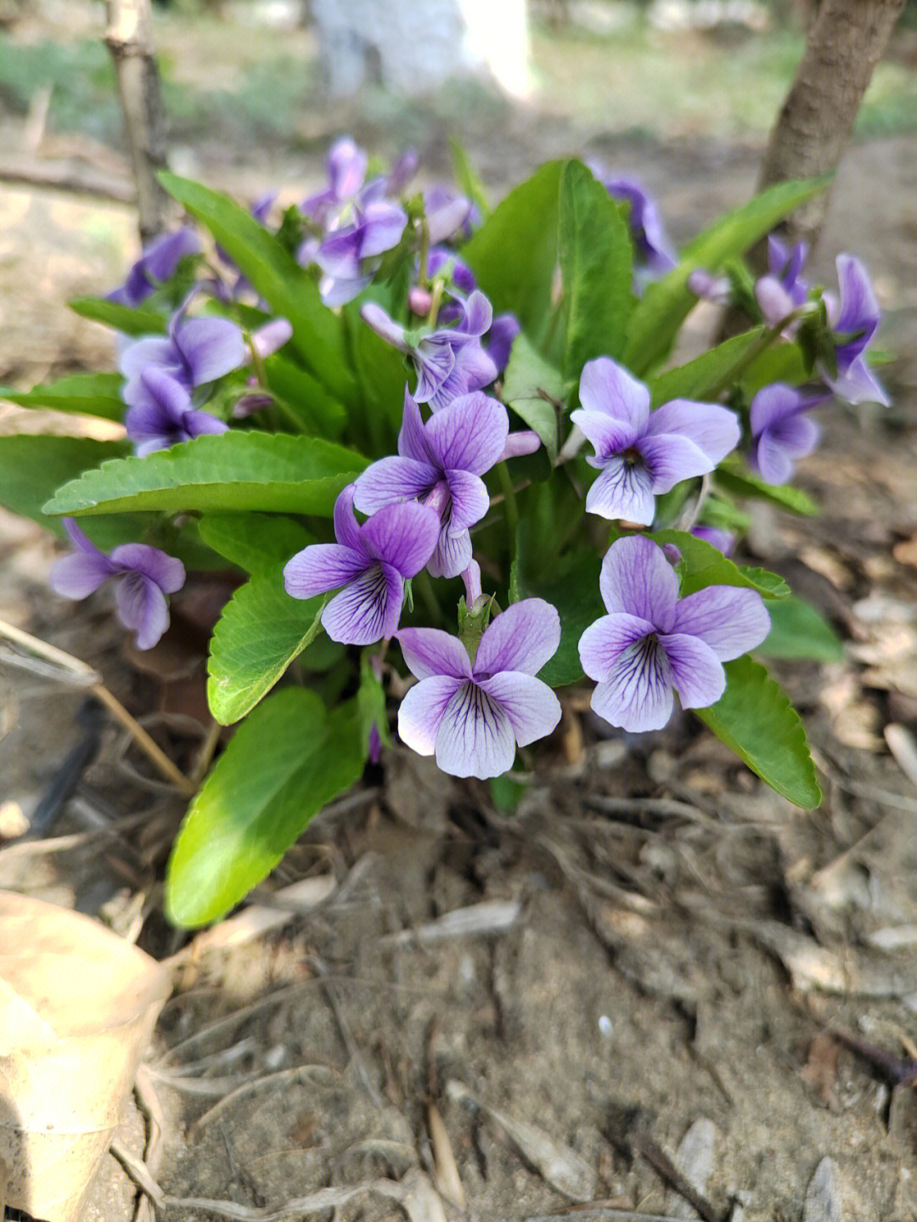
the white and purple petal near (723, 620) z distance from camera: 13 cm
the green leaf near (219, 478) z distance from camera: 14 cm
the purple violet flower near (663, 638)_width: 2 cm
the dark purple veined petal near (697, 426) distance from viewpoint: 14 cm
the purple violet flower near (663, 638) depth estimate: 13 cm
